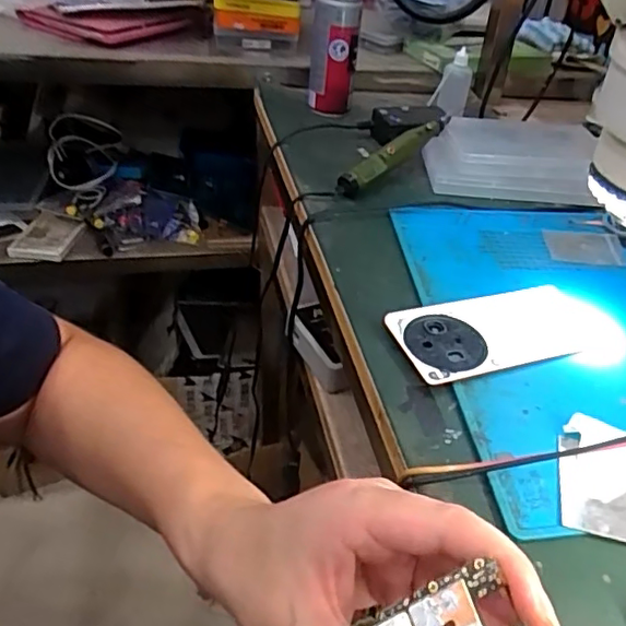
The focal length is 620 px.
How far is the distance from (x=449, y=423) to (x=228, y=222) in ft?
2.166

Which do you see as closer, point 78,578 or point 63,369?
point 63,369

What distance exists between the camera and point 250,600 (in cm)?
23.9

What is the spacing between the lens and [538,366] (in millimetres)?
417

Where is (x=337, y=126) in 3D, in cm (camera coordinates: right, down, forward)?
(3.1, -21.6, 72.8)

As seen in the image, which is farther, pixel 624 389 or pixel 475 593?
pixel 624 389

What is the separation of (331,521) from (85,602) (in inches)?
40.37

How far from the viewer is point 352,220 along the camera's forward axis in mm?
563

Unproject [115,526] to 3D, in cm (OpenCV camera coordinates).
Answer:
(-35.5, 39.1, 117.4)

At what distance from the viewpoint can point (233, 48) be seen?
32.84 inches

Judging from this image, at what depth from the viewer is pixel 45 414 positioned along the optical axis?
1.267 feet

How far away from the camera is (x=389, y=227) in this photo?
555mm

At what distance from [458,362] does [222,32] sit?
60.4 centimetres

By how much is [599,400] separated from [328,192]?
315 mm

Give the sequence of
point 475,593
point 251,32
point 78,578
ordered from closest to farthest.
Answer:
point 475,593
point 251,32
point 78,578

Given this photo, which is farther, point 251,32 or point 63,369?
point 251,32

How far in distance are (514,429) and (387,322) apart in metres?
0.119

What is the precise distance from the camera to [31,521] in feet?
3.906

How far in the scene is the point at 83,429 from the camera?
0.366m

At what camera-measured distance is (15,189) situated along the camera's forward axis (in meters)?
1.041

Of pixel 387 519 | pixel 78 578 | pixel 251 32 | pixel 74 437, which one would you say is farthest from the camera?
pixel 78 578

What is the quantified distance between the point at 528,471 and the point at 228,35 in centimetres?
69.3

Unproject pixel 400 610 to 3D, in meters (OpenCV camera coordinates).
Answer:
(0.028, 0.093, 0.190)
